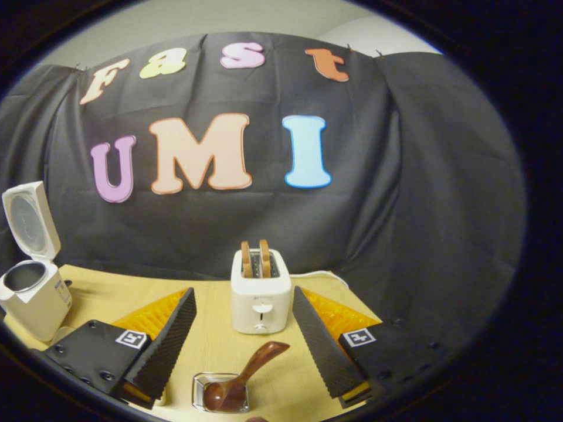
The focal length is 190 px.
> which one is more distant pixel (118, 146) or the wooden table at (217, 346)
Pixel (118, 146) lies farther out.
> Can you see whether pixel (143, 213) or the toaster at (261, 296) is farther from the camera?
It's pixel (143, 213).
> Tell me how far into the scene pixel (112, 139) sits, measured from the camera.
The camera is 51.0 cm from pixel (112, 139).
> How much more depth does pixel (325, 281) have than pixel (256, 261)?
Roughly 17.8 cm farther from the camera.
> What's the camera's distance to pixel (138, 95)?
Looks like 48.9 cm.
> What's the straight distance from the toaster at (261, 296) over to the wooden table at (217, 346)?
About 19.1 cm, straight-line.
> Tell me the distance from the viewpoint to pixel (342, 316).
It's roughly 10.1 cm from the lens.
